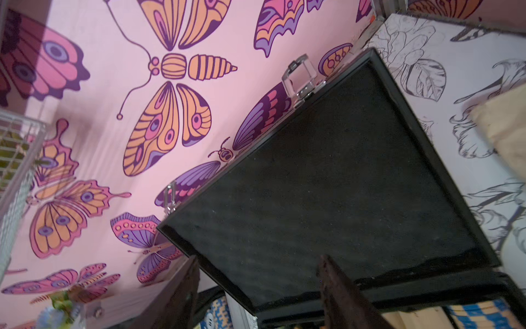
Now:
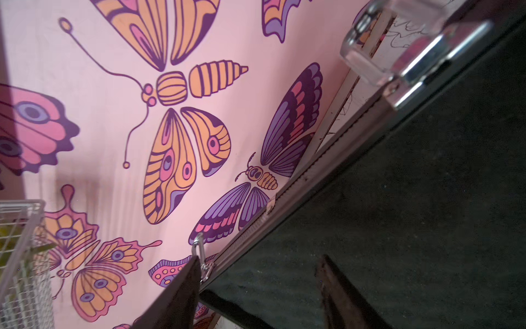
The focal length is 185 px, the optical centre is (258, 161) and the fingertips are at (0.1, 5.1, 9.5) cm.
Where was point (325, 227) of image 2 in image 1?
[260, 178]
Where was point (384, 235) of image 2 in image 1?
[293, 189]
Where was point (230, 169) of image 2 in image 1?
[206, 146]
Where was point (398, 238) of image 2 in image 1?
[300, 192]
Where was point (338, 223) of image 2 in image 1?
[269, 178]
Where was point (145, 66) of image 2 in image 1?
[157, 43]
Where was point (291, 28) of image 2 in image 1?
[276, 49]
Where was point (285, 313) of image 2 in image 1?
[226, 253]
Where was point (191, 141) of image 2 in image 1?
[179, 112]
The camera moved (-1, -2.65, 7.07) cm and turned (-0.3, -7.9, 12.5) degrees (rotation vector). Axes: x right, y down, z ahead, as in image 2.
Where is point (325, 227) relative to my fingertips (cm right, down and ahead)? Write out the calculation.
Match in image 1: (260, 178)
Lens distortion: small
Without the rotation = (260, 178) rotated by (0.3, 7.9, -12.5) degrees = (289, 174)
Disparity in y = 174 - 227 = -53 px
Pixels from centre = 174 - 161 = 13 px
Depth = (focal length * move down - pixels from centre * move ahead) / disparity = (185 * (-2.65) - 13 * 7.07) / (-53) = (-490.25 - 91.91) / (-53) = -582.16 / (-53) = 11.0 cm
Right of the camera: about 4.0 cm
Down from the camera: about 3.6 cm
Offset = (right, down, depth) - fingertips = (4.0, 3.6, 11.0) - (0.1, 5.1, 9.5) = (3.9, -1.5, 1.5) cm
Between the fingers? no
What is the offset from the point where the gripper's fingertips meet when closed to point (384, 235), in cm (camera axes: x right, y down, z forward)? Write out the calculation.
Match in image 1: (293, 189)
Lens distortion: small
Without the rotation = (293, 189) rotated by (0.3, 7.9, -12.5) degrees = (325, 178)
Disparity in x = 325 - 384 = -59 px
Pixels from centre = 325 - 258 = 67 px
Depth = (focal length * move right - pixels from centre * move ahead) / disparity = (185 * (-1) - 67 * 7.07) / (-59) = (-185 - 473.69) / (-59) = -658.69 / (-59) = 11.2 cm
Right of the camera: about 7.7 cm
Down from the camera: about 4.2 cm
Offset = (right, down, depth) - fingertips = (7.7, 4.2, 11.2) - (0.1, 5.1, 9.5) = (7.6, -0.9, 1.7) cm
Between the fingers? no
